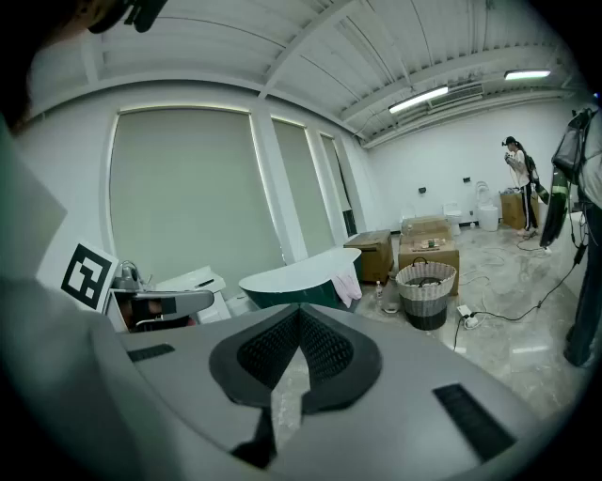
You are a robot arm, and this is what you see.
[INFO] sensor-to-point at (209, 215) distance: 116 cm.
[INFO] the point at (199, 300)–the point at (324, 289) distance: 70 cm.
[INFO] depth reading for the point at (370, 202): 293 cm.
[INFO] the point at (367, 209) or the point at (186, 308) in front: The point at (186, 308).
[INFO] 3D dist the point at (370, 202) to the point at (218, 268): 303 cm.
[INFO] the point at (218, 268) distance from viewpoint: 116 cm.
